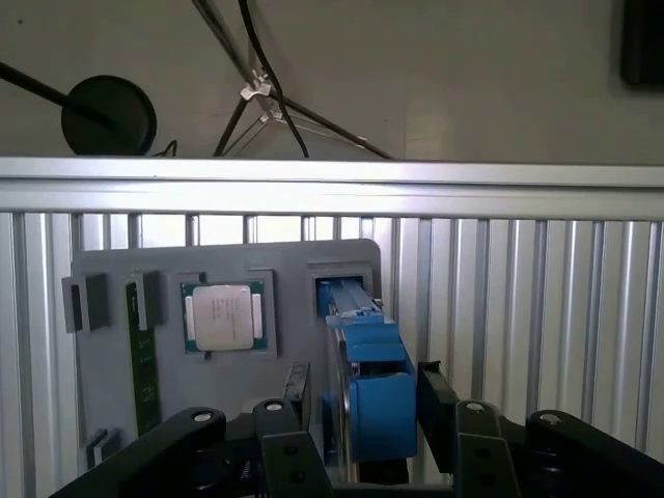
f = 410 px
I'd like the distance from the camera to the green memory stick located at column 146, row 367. 26.6 cm or so.
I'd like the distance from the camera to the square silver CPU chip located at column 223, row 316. 26.3 cm or so.
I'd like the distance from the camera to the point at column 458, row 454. 8.6 cm or so.
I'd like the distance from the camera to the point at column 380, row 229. 28.3 cm or so.
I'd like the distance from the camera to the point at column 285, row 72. 106.0 cm or so.
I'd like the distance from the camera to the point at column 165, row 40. 106.0 cm or so.
